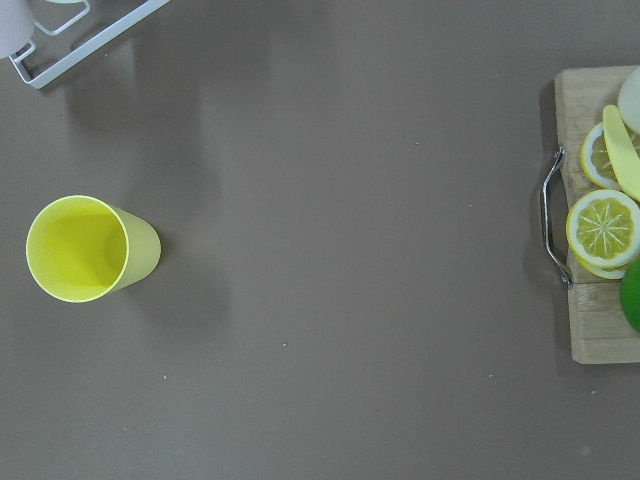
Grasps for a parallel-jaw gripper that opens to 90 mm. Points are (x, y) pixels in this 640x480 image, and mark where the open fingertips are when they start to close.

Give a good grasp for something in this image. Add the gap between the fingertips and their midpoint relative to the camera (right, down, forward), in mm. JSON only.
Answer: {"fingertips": [[96, 308], [99, 190]], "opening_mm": 90, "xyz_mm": [-169, 5, 354]}

